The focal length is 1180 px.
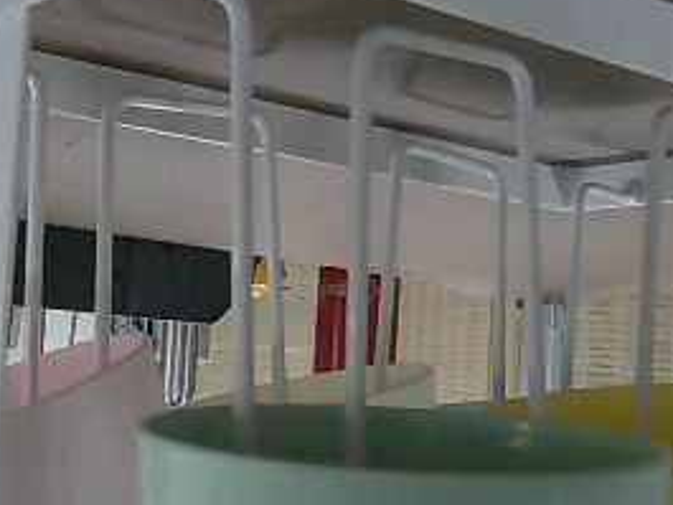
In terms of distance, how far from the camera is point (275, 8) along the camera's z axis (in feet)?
0.779

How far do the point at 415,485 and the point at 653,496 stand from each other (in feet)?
0.118

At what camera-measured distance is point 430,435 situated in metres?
0.203

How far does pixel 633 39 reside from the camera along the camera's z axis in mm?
211

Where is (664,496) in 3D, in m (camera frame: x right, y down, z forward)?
(0.042, 0.031, 0.156)

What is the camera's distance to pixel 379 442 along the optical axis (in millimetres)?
202

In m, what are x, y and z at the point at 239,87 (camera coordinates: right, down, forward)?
(-0.016, -0.027, 0.191)

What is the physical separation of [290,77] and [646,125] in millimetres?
102

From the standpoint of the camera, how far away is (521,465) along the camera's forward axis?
0.640 ft

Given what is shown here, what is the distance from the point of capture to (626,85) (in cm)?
28.5

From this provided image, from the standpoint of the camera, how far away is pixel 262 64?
0.932 ft

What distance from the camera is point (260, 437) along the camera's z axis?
190 millimetres

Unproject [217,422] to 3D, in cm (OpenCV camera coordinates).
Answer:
(-1.9, 2.7, 18.7)

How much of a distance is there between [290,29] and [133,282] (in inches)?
18.52

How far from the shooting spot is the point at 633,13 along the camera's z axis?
21.1cm
